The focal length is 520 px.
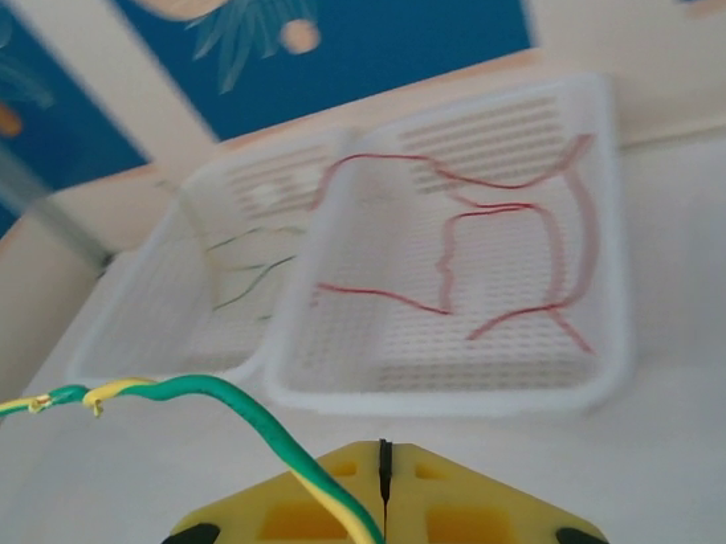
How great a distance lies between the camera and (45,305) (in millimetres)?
885

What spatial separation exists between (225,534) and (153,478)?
544mm

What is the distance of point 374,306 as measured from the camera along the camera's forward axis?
1.712 feet

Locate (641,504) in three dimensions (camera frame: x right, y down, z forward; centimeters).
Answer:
(18.1, 15.1, 32.7)

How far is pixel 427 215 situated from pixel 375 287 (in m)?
0.122

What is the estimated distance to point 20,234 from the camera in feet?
2.836

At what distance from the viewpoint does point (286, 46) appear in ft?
1.871

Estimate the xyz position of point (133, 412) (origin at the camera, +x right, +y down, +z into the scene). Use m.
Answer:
(-0.270, 0.166, 0.615)

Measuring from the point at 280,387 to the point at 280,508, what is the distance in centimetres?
33.1

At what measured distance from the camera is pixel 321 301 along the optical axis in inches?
18.42

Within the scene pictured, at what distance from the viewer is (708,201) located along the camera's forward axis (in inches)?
17.78

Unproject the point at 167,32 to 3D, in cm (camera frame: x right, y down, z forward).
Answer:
(-21.9, -26.9, 59.1)

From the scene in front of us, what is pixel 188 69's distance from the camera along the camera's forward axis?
622 millimetres

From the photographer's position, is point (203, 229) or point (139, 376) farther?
point (203, 229)

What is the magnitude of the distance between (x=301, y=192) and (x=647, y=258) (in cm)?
42.3

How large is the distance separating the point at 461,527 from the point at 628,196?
501 mm

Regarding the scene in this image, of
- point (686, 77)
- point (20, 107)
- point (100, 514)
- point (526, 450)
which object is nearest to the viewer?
point (526, 450)

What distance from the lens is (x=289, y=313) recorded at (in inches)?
17.41

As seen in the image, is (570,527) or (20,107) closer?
(570,527)

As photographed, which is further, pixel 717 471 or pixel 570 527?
pixel 717 471

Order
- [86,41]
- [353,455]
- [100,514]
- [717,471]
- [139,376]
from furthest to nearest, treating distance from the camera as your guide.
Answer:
[86,41] → [139,376] → [100,514] → [717,471] → [353,455]

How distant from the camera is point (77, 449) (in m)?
0.616
